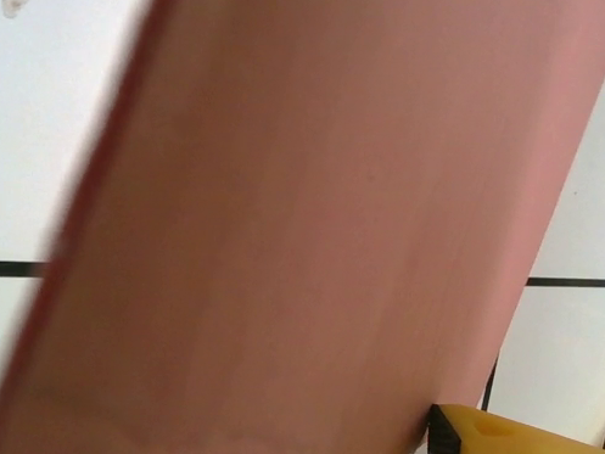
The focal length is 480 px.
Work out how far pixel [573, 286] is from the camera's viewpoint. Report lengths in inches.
8.3 inches.
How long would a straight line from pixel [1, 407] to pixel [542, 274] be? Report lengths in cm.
19.6 centimetres.
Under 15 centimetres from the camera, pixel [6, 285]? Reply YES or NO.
YES.
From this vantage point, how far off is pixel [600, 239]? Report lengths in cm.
21.2 centimetres.
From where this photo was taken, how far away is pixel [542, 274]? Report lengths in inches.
7.9 inches.
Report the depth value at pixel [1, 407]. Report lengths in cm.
12.1 centimetres.
